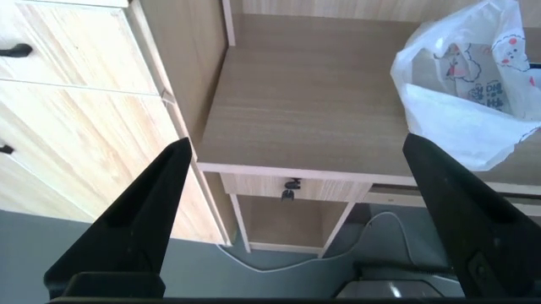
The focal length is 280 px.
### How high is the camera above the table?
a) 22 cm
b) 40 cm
b

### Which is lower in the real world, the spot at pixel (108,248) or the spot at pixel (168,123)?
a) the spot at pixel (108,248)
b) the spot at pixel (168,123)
b

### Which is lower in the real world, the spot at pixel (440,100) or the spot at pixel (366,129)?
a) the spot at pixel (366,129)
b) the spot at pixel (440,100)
a

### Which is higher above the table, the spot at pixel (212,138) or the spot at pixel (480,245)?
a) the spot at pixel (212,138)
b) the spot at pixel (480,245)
b

